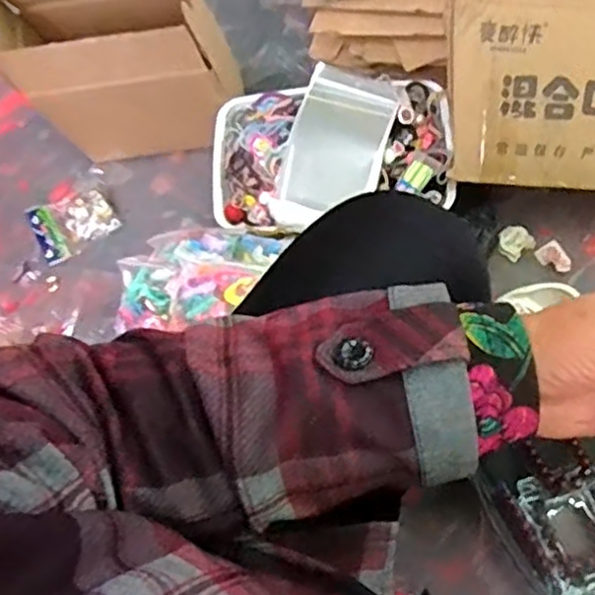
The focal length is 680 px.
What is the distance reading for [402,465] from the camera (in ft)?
1.059

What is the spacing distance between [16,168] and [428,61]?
625 mm

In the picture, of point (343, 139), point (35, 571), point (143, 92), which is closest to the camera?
point (35, 571)

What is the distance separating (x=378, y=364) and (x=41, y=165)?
922 millimetres

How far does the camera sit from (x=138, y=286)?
73.4cm

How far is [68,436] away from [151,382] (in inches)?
1.82

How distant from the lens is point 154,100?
94.3 cm

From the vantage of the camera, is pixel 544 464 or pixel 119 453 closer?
pixel 119 453

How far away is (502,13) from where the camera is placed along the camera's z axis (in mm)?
717

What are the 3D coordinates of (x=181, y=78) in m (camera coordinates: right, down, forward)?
(-0.135, -0.273, 0.913)

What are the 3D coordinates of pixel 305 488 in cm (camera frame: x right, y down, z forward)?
(0.6, 9.3, 33.4)

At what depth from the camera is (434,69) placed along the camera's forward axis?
0.911 m

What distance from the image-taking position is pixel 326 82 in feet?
2.769

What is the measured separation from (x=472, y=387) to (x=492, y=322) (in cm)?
3.4

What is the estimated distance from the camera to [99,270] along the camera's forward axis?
1.043 m

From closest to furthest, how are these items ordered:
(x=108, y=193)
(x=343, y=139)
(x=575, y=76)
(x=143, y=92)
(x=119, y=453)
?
1. (x=119, y=453)
2. (x=575, y=76)
3. (x=343, y=139)
4. (x=143, y=92)
5. (x=108, y=193)

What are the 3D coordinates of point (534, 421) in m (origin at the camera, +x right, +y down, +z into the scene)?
(0.117, 0.061, 0.317)

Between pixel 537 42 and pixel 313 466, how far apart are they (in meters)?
0.590

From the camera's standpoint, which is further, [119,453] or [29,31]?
[29,31]

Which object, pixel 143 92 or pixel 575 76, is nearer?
pixel 575 76

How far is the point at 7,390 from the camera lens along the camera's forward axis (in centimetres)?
31.3

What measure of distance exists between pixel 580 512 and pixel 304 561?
0.438 meters

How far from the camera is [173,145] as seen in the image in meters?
1.027
